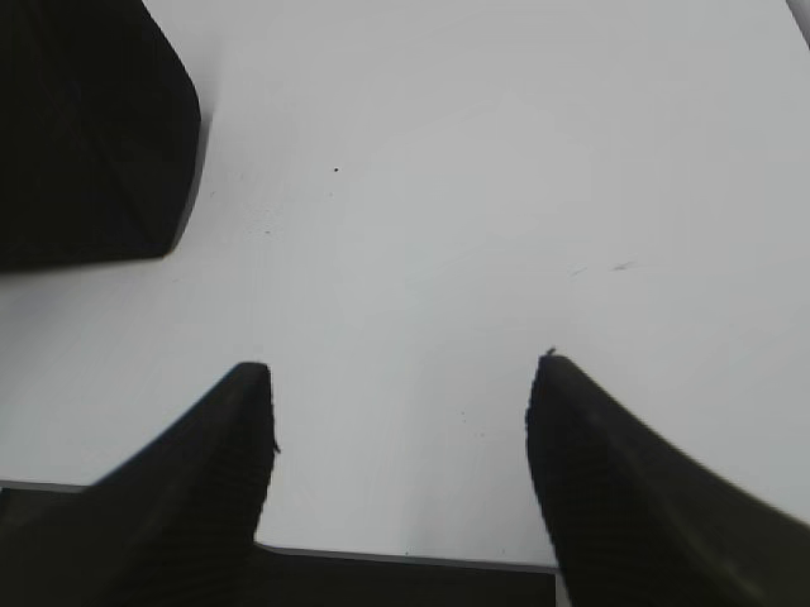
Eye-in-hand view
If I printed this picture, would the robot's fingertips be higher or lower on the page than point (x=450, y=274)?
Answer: Lower.
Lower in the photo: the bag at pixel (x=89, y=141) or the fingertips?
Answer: The fingertips.
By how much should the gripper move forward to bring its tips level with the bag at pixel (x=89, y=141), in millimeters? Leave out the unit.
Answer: 258
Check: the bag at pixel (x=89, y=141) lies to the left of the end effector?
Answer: Yes.
